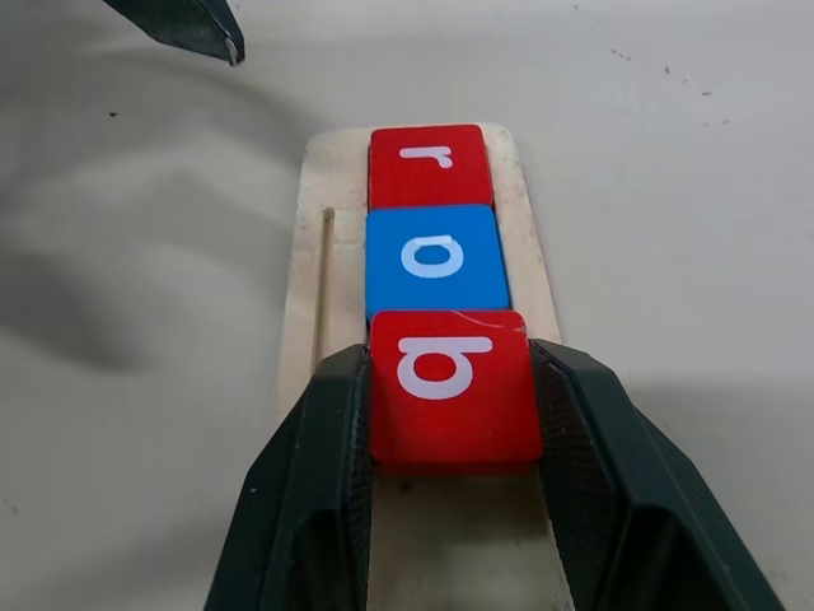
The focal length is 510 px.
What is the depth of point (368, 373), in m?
0.088
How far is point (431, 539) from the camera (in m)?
0.089
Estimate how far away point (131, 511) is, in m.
0.096
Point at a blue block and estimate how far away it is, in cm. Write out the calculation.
Pixel: (434, 257)
Endpoints: (366, 265), (502, 254)
Apparent span = √((502 - 366)² + (265 - 254)²) = 136 px
Real span ≈ 3.1 cm
Depth = focal length · real span / apparent span = 510 · 3.1 / 136 = 11.6 cm
